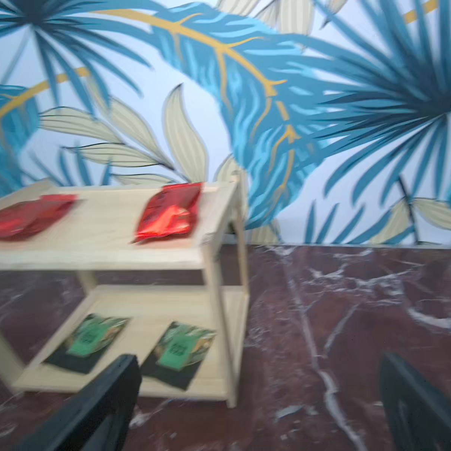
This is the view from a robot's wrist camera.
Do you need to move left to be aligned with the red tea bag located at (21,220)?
Yes
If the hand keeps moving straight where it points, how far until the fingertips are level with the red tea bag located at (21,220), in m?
0.186
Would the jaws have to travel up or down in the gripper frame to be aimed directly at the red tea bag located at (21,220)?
down
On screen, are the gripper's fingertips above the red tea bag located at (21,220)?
No
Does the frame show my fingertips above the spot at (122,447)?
Yes
